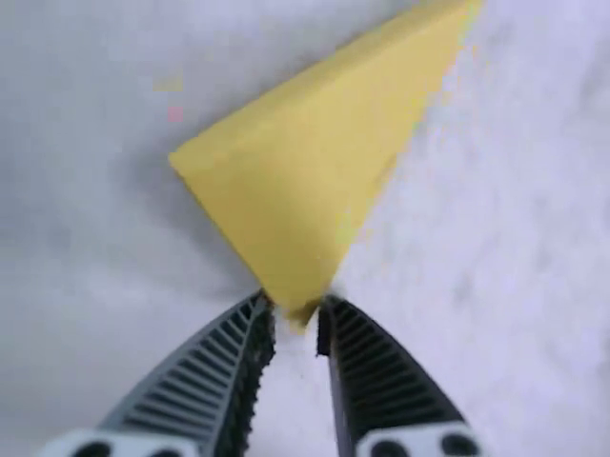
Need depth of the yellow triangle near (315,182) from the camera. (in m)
0.098 meters.
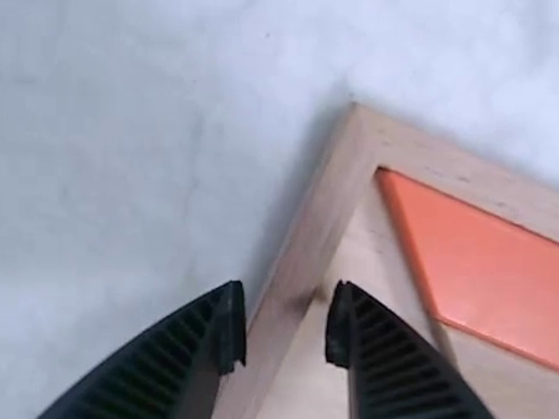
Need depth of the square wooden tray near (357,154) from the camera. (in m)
0.114 meters.
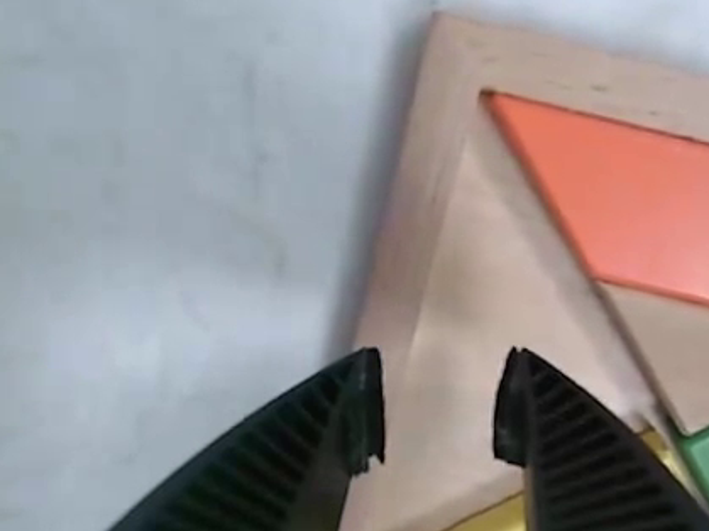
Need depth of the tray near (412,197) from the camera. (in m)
0.123 meters.
